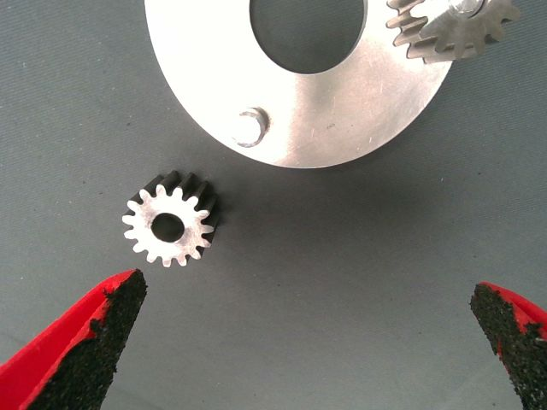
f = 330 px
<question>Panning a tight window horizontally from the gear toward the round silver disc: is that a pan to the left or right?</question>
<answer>right</answer>
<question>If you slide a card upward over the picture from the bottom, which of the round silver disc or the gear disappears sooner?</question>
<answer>the gear</answer>
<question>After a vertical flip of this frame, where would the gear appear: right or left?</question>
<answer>left</answer>
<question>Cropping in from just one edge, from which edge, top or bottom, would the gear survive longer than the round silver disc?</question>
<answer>top</answer>
